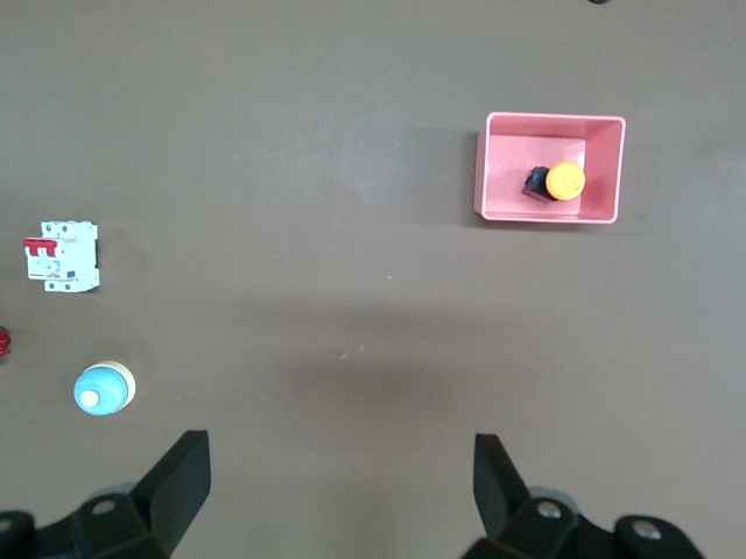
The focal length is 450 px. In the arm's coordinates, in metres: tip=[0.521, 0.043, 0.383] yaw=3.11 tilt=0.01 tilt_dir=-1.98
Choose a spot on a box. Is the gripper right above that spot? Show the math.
Box: at (501, 175)
Where the gripper would land: (362, 297)
Error right in the picture ~ 0.166 m
Error up in the picture ~ 0.145 m
Picture right, in the arm's axes = (cos(yaw), sin(yaw)) = (cos(3.11), sin(3.11)) = (-1.000, 0.032)
Picture up, in the arm's axes = (-sin(yaw), cos(yaw)) = (-0.032, -1.000)
Move = error right * picture right + error up * picture up = 0.166 * (-1.000, 0.032) + 0.145 * (-0.032, -1.000) = (-0.171, -0.140) m
Goal = tip + move = (0.521, 0.043) + (-0.171, -0.140) = (0.350, -0.097) m
Distance to move = sqrt((-0.171)**2 + (-0.140)**2) = 0.221 m
Lined up (within 0.02 m)? 0.221 >= 0.02, so no
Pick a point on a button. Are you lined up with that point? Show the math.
Button: at (563, 182)
Where the gripper would land: (362, 297)
Error right in the picture ~ 0.206 m
Error up in the picture ~ 0.128 m
Picture right, in the arm's axes = (cos(yaw), sin(yaw)) = (cos(3.11), sin(3.11)) = (-1.000, 0.032)
Picture up, in the arm's axes = (-sin(yaw), cos(yaw)) = (-0.032, -1.000)
Move = error right * picture right + error up * picture up = 0.206 * (-1.000, 0.032) + 0.128 * (-0.032, -1.000) = (-0.210, -0.121) m
Goal = tip + move = (0.521, 0.043) + (-0.210, -0.121) = (0.311, -0.078) m
Distance to move = sqrt((-0.210)**2 + (-0.121)**2) = 0.242 m
Lined up (within 0.02 m)? 0.242 >= 0.02, so no
